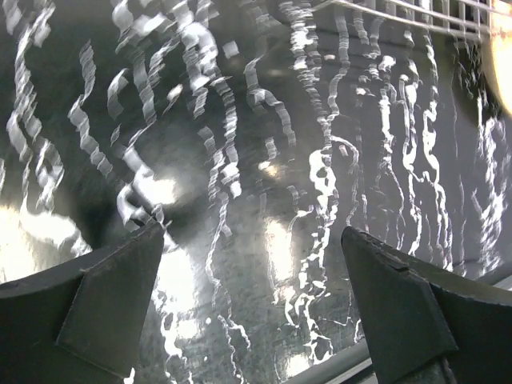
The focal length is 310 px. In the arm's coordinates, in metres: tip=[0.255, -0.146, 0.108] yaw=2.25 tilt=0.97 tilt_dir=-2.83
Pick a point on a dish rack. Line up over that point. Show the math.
Dish rack: pixel (466, 19)
Going straight down, the gripper lands at: (193, 221)
Offset right in the picture: about 0.352 m
Offset up in the picture: about 0.251 m
Picture right, in the arm's axes = (cos(yaw), sin(yaw)) = (cos(2.25), sin(2.25)) = (-0.628, 0.778)
Picture up, in the arm's axes = (-sin(yaw), cos(yaw)) = (-0.778, -0.628)
Move = offset right * picture right + offset up * picture up = 0.352 * (-0.628, 0.778) + 0.251 * (-0.778, -0.628) = (-0.416, 0.116) m
New position = tip + move = (0.255, -0.146) + (-0.416, 0.116) = (-0.161, -0.030) m
Length of the move = sqrt((-0.416)^2 + 0.116^2) = 0.432 m
Lined up before moving (within 0.02 m)? 0.432 >= 0.02, so no
